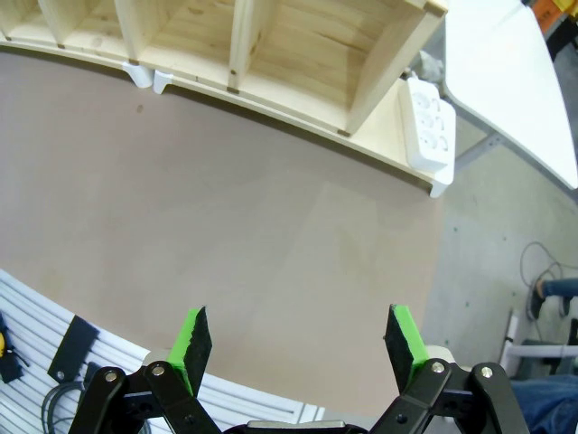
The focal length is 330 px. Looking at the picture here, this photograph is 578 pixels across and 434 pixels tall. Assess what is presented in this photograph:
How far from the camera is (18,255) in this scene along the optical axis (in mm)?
407

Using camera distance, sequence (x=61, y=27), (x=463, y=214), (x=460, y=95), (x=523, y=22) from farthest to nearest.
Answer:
1. (x=463, y=214)
2. (x=523, y=22)
3. (x=460, y=95)
4. (x=61, y=27)

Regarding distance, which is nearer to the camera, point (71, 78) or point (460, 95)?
point (71, 78)

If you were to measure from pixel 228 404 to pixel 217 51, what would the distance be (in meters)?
0.599

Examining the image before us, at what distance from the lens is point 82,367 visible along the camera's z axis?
500 mm

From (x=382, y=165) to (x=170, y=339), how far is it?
46.8cm

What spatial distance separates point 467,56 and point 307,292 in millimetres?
819

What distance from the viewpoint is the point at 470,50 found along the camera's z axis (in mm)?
786

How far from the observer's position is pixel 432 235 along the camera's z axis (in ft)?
1.876

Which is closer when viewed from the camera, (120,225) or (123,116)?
(120,225)

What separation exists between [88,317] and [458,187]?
1880 mm

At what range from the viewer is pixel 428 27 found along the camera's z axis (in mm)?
278

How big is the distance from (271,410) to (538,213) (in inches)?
91.95

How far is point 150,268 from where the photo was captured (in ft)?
1.497

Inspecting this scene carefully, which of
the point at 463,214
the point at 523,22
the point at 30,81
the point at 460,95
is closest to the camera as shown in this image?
the point at 30,81

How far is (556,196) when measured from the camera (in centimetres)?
202.1

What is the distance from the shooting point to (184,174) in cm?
50.4

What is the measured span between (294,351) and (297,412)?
5.47 inches

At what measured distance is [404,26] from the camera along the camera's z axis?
1.103 feet

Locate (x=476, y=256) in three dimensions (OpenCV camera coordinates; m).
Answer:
(1.058, 0.180, 1.648)

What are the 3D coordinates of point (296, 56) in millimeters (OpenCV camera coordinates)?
(13, -294, 524)

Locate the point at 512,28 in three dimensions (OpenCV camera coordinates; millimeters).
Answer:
(920, -808, 950)

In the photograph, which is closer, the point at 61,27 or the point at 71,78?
the point at 61,27
